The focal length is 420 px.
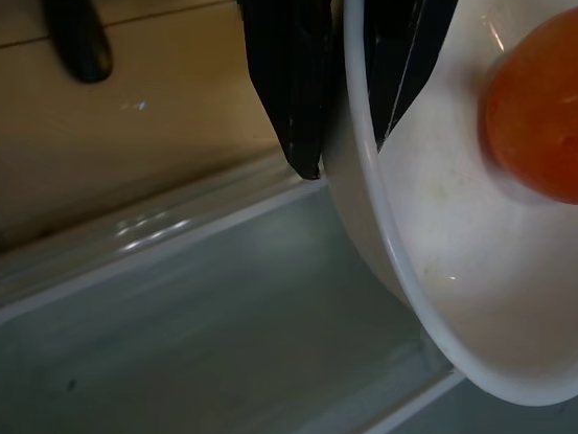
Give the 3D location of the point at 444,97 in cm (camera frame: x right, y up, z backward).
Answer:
(5.1, 3.9, -13.7)

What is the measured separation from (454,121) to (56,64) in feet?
2.130

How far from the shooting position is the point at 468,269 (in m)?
0.135

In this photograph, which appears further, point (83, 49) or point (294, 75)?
point (83, 49)

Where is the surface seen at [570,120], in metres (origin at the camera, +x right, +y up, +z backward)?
(0.074, 0.025, -0.109)

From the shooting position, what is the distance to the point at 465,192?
0.460 feet

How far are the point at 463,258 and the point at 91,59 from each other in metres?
0.657

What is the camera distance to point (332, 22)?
0.223ft

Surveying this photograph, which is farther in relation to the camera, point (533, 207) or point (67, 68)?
point (67, 68)

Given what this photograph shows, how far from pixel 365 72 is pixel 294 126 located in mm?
18

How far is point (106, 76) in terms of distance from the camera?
642 millimetres

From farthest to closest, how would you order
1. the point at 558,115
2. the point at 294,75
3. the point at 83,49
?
the point at 83,49, the point at 558,115, the point at 294,75

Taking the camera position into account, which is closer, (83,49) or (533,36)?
(533,36)

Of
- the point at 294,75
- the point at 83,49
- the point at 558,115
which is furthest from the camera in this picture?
the point at 83,49

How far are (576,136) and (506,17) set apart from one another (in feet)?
0.194

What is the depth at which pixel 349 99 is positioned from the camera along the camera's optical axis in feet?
0.220

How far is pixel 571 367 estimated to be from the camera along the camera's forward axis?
98 millimetres

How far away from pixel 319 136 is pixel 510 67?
90mm

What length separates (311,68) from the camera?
0.069m

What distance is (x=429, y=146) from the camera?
0.440 ft

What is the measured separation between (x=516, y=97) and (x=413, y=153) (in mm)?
34

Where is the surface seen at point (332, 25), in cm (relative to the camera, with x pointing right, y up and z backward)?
(0.7, 3.1, -6.8)

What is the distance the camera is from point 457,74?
0.457 feet
